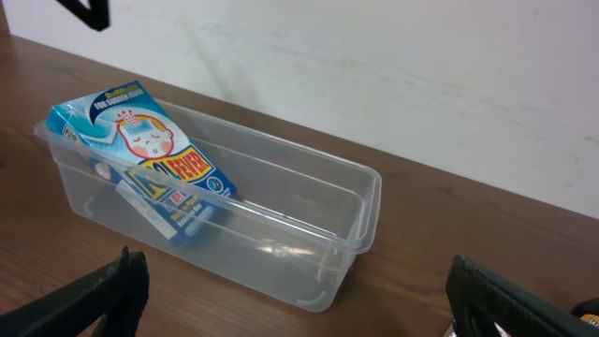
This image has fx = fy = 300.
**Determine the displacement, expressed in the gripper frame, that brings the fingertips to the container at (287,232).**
It's 0.007m left, 0.070m down and 0.117m forward.

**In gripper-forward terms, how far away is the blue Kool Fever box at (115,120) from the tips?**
Roughly 0.226m.

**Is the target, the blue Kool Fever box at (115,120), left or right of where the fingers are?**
Easy: left.

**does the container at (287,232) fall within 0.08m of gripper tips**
No.

